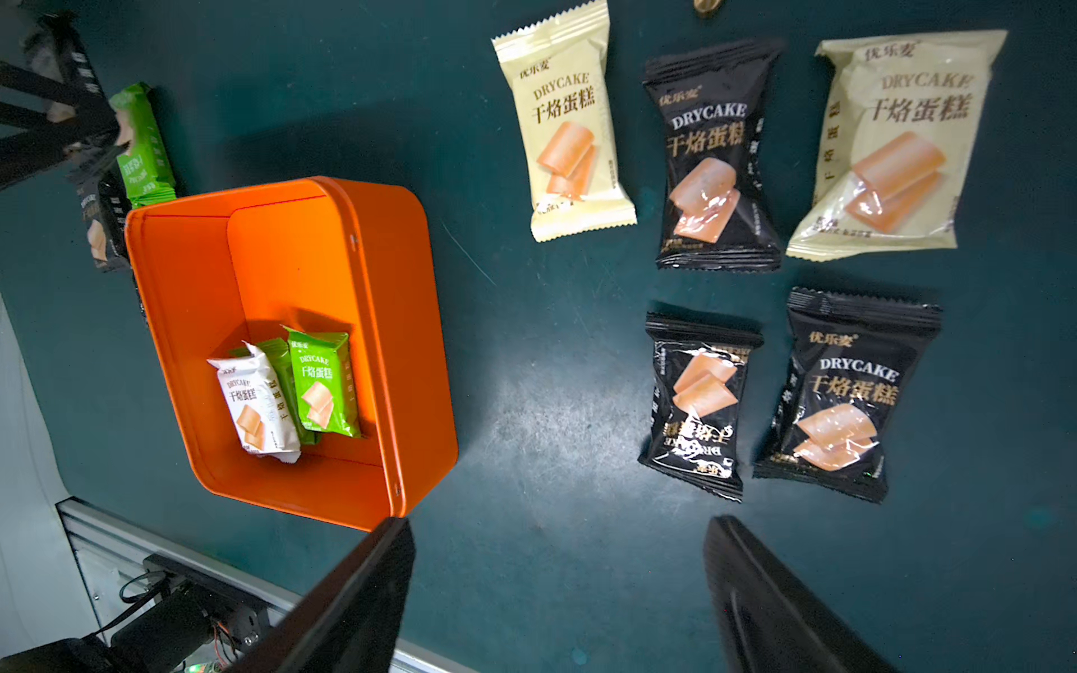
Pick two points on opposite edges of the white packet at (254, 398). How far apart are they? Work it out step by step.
True size ≈ 7.6 cm
Opposite edges: (238, 358), (280, 459)
Size in the image = √((280 − 238)² + (459 − 358)²) = 109 px
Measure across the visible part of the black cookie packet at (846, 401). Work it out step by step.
True size ≈ 8.5 cm
Opposite edges: (829, 487), (867, 296)
Size in the image = √((867 − 829)² + (487 − 296)²) = 195 px
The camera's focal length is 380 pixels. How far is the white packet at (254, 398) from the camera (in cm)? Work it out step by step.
Distance from the camera = focal length × true size ÷ size in the image = 380 × 7.6 ÷ 109 = 26.5 cm
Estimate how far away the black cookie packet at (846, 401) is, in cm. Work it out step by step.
Distance from the camera = focal length × true size ÷ size in the image = 380 × 8.5 ÷ 195 = 16.6 cm
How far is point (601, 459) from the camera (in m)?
0.228
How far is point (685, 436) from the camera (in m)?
0.192
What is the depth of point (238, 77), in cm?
26.5
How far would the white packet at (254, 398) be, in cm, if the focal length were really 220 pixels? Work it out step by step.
Distance from the camera = focal length × true size ÷ size in the image = 220 × 7.6 ÷ 109 = 15.3 cm
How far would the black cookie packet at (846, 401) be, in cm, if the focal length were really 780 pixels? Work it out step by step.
Distance from the camera = focal length × true size ÷ size in the image = 780 × 8.5 ÷ 195 = 34.0 cm
